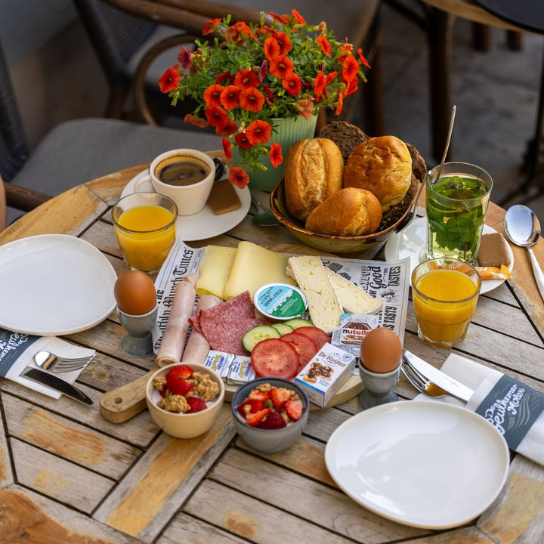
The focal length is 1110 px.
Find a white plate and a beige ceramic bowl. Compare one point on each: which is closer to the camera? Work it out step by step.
White plate: pixel (420, 462), depth ≈ 121.8 cm
Beige ceramic bowl: pixel (344, 242), depth ≈ 142.4 cm
Compare the depths: 121.8 < 142.4
Closer to the camera: white plate
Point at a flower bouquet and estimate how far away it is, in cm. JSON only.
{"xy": [261, 82], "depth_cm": 143.4}
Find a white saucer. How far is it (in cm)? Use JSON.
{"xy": [418, 248], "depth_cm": 149.1}
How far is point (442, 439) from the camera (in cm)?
123.6
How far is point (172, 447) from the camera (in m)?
1.253
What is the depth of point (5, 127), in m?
1.816
